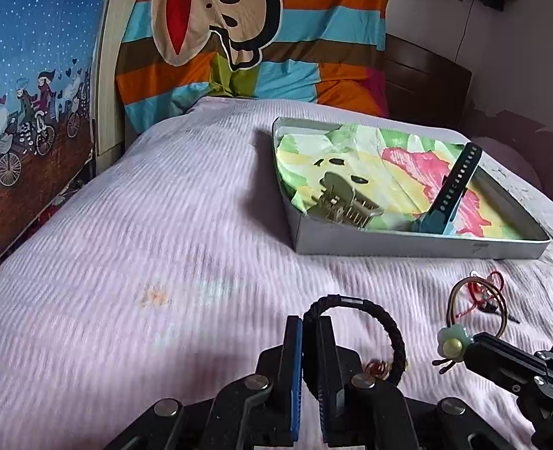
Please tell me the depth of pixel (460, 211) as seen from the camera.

Approximately 33 centimeters

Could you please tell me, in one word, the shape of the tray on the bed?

Rectangular

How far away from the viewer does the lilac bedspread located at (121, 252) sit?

Approximately 15 centimeters

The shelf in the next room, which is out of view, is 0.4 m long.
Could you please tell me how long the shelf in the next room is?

The shelf in the next room is 0.4 m long.

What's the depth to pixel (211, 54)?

Approximately 110 centimeters

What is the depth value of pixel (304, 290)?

Approximately 19 centimeters

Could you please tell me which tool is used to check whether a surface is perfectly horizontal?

A spirit level

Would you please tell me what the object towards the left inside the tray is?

It is a hair claw clip.

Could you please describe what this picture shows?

A black gripper is at a dark braided band on a pale lilac bed, with a colourful-bottomed tray holding a few items behind it and a bright striped cloth draped in the background.

